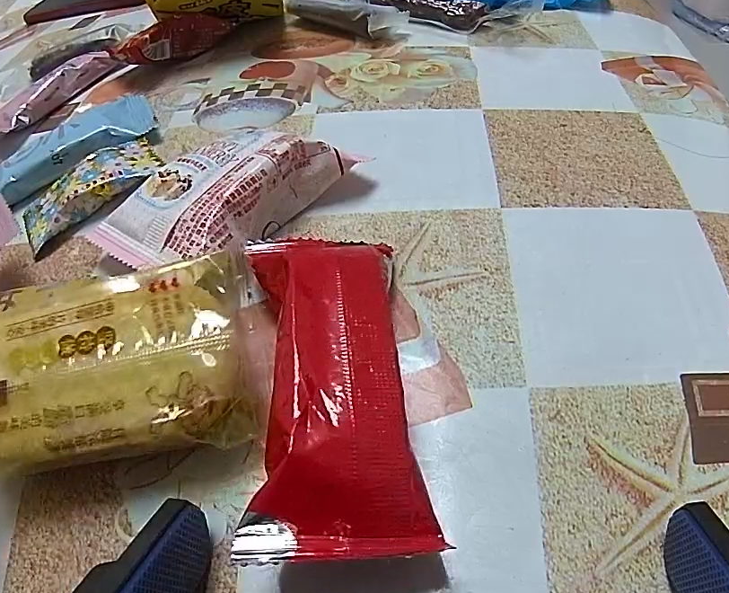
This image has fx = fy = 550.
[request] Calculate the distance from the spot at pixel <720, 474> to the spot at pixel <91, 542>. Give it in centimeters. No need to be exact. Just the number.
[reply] 15
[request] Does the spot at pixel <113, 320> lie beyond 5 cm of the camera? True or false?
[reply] True
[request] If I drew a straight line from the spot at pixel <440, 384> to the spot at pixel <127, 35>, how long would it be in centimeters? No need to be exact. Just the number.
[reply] 31
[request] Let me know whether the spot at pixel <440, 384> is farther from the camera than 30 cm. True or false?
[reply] False
